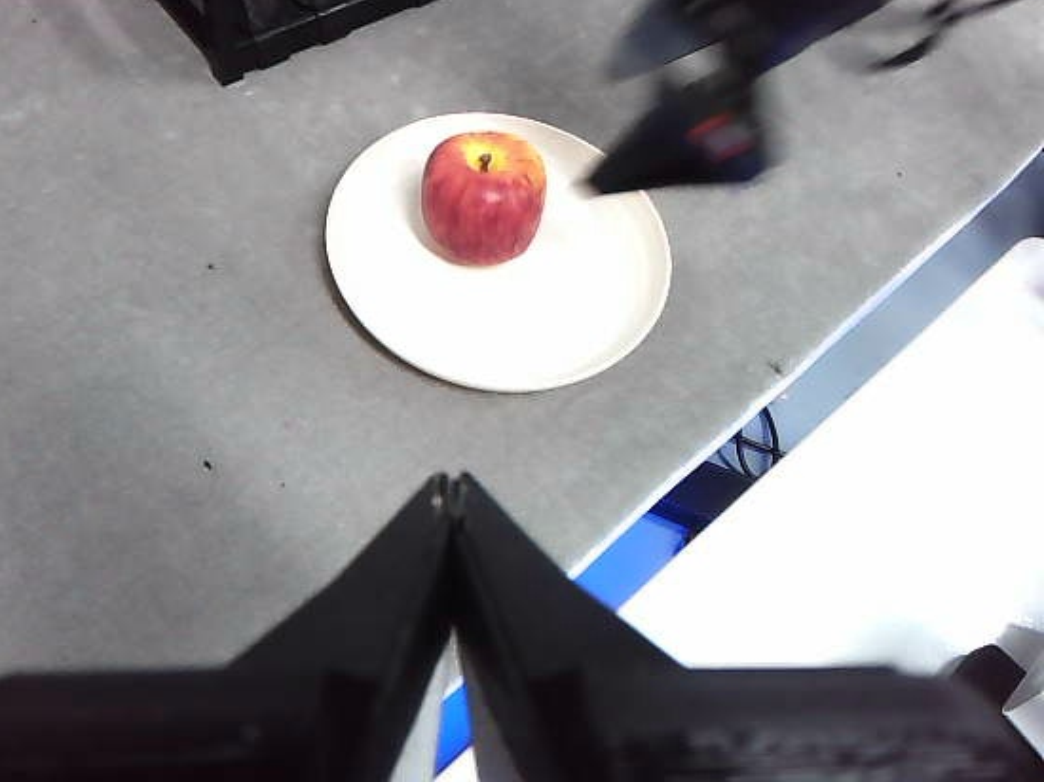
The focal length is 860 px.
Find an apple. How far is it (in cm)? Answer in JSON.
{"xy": [484, 179], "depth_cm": 47.0}
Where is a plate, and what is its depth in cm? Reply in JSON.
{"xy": [540, 321], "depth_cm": 48.9}
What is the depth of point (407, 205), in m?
0.521
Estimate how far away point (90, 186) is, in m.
0.509
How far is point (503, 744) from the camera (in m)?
0.087
